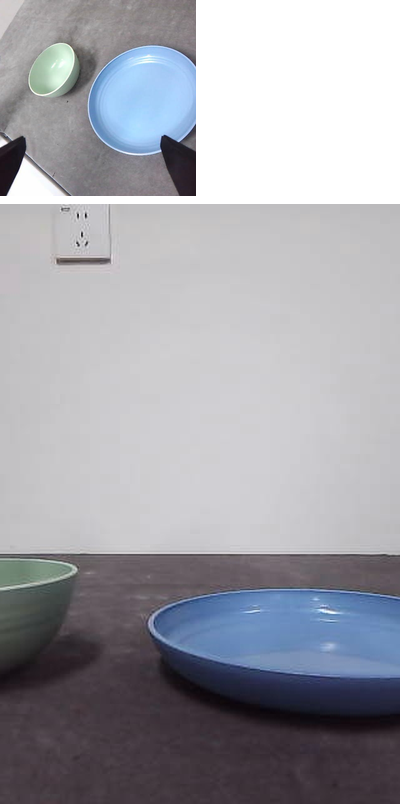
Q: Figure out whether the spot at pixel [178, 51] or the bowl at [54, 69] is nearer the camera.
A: The spot at pixel [178, 51]
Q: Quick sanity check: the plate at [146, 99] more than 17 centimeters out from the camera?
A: Yes
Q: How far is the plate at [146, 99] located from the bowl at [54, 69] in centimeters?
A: Roughly 26.5 centimeters
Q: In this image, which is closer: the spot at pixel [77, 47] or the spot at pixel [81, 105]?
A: The spot at pixel [81, 105]
